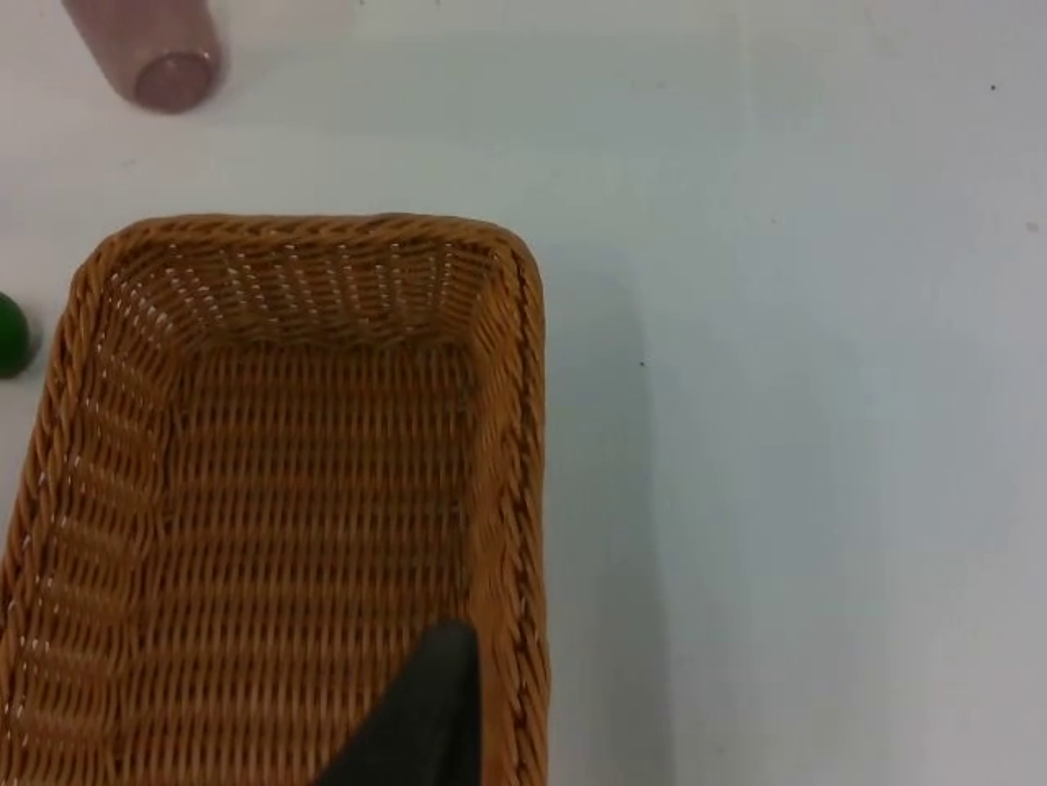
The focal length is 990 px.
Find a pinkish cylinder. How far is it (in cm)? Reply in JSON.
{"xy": [154, 49], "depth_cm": 51.2}
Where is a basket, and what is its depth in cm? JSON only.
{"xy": [277, 490], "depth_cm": 43.7}
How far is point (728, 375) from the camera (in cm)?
46.4
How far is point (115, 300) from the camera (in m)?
0.428
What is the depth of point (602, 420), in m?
0.456
